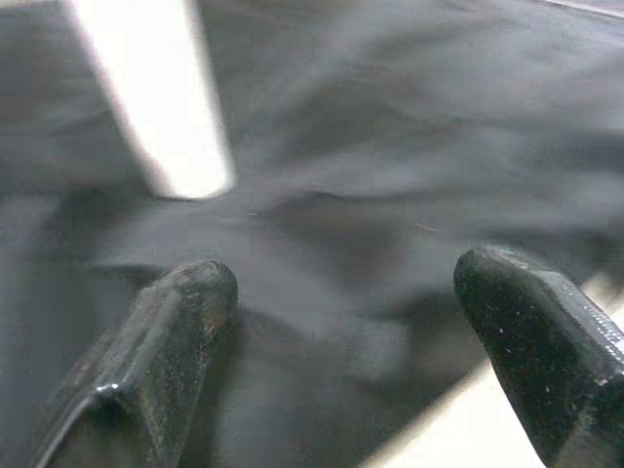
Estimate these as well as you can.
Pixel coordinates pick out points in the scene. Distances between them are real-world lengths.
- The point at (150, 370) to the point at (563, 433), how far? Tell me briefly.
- 0.067 m or so.
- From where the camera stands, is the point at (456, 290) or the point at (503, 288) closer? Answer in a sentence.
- It looks like the point at (503, 288) is nearer.
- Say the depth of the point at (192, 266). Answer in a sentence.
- It's roughly 0.091 m from the lens.
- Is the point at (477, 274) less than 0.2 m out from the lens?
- yes
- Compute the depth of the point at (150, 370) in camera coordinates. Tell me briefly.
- 0.062 m, roughly.
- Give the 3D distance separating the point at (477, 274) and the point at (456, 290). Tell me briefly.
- 0.012 m
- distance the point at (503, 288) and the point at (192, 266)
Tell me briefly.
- About 0.068 m.
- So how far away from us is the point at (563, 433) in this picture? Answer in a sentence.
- I'd estimate 0.065 m.
